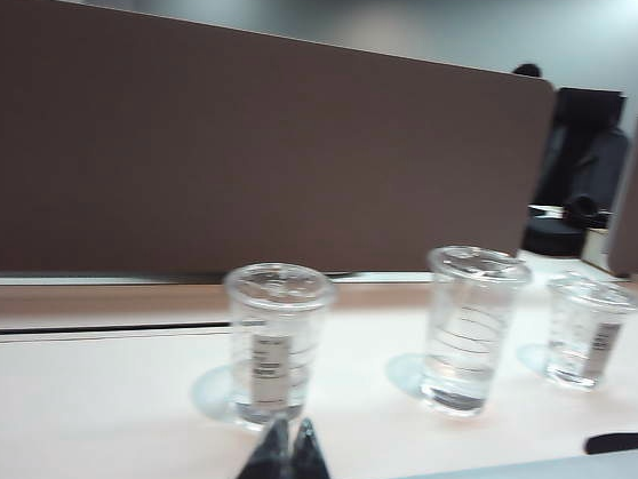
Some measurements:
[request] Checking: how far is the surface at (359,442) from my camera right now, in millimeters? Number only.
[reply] 449
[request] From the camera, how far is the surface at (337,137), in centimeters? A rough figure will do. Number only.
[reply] 72
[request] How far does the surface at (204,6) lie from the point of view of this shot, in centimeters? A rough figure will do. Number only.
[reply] 370
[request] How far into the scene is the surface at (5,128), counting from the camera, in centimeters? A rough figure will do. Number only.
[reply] 61
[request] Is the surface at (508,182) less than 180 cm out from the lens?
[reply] yes
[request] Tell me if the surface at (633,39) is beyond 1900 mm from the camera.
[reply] yes
